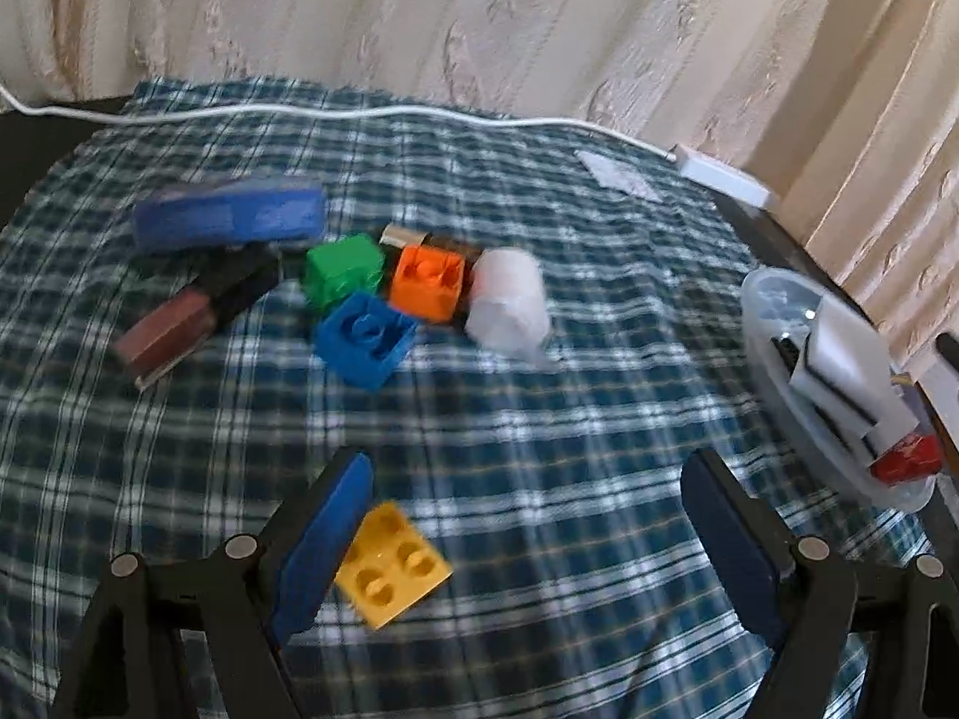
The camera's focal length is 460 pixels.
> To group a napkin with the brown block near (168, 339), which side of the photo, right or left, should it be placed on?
left
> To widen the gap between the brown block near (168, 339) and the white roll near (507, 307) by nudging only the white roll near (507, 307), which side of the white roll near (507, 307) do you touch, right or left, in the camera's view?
left
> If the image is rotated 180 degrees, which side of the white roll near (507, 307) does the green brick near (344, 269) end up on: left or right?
right
